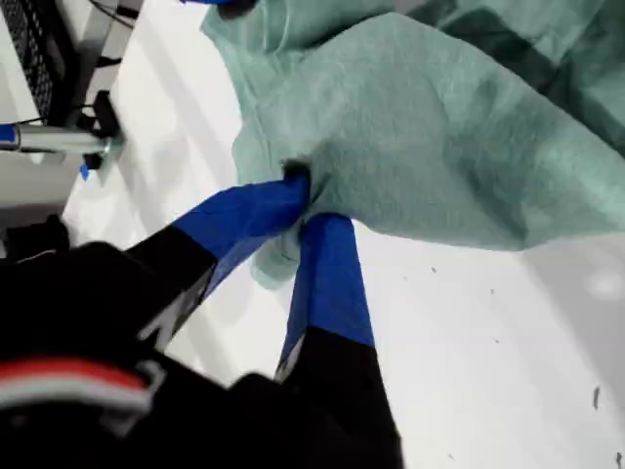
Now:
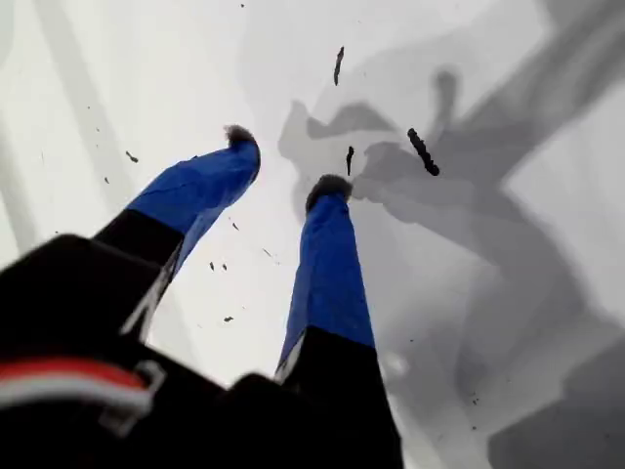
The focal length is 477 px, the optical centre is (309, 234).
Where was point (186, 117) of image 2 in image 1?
[457, 401]
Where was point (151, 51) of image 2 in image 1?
[424, 353]
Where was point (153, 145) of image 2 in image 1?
[419, 413]
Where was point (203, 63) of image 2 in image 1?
[479, 371]
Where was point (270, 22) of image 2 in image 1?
[547, 361]
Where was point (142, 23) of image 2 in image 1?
[416, 336]
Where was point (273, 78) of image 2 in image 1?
[550, 393]
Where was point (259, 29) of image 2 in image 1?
[535, 362]
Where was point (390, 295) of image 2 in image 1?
out of view
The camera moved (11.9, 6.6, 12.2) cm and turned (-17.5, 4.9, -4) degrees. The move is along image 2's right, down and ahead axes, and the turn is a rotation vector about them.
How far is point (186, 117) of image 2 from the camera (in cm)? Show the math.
In image 1: (457, 401)
Lens distortion: small
Without the rotation = (457, 401) rotated by (17.5, -4.9, 4) degrees = (400, 255)
Parallax in x = 400 - 186 = 214 px
Pixels from centre = 400 - 309 = 91 px
Depth = (focal length * move right - pixels from centre * move ahead) / parallax = (477 * 11.9 - 91 * 12.2) / 214 = (5676.3 - 1110.2) / 214 = 4566.1 / 214 = 21.3 cm
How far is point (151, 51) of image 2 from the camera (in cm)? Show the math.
In image 1: (424, 353)
Lens distortion: small
Without the rotation = (424, 353) rotated by (17.5, -4.9, 4) degrees = (375, 210)
Parallax in x = 375 - 151 = 224 px
Pixels from centre = 375 - 309 = 66 px
Depth = (focal length * move right - pixels from centre * move ahead) / parallax = (477 * 11.9 - 66 * 12.2) / 224 = (5676.3 - 805.2) / 224 = 4871.1 / 224 = 21.7 cm
